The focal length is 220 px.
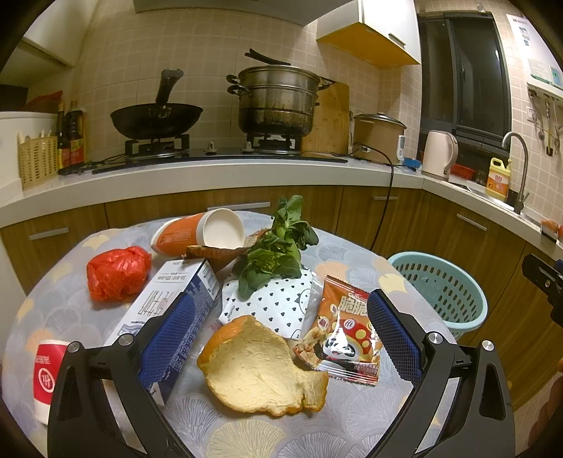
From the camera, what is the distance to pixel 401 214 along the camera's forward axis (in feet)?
2.51

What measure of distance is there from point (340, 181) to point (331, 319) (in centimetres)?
43.0

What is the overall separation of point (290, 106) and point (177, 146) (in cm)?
39.3

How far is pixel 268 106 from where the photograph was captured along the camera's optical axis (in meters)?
0.61

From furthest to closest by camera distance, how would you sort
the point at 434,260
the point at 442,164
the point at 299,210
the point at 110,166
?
the point at 442,164 > the point at 434,260 > the point at 110,166 > the point at 299,210

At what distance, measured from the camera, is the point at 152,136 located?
0.50 m

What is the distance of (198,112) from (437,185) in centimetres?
89.2

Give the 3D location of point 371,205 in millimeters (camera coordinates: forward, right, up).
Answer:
(656, 292, 92)

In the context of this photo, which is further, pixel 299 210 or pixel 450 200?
pixel 450 200

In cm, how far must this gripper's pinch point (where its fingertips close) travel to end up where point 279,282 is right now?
6.9

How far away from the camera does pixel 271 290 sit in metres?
0.19

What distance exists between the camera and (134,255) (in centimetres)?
19.9

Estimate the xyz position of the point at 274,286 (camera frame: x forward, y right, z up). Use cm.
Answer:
(19.4, -0.6, -4.8)

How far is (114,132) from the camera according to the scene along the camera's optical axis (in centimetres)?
64.6

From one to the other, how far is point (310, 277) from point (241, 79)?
2.338 ft

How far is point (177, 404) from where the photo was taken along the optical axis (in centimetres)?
11.1

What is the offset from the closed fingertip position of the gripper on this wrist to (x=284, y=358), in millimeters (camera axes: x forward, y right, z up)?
(22, 2, -64)

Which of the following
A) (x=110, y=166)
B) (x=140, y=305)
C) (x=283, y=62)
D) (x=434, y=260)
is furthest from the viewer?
(x=283, y=62)

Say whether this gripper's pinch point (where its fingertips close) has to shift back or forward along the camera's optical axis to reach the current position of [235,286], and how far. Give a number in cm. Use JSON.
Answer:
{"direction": "forward", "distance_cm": 6.4}

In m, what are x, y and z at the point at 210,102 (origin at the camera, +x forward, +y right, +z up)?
(0.793, -0.314, 0.577)

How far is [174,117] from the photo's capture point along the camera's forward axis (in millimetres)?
474

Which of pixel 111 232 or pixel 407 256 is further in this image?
pixel 407 256

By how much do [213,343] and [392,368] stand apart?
0.533ft

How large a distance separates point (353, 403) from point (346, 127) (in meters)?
1.26

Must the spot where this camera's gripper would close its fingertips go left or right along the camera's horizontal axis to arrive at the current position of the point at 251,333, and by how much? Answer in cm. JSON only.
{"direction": "left", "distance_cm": 2.2}

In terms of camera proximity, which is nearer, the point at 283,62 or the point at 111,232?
the point at 111,232

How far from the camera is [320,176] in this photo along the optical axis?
20.23 inches
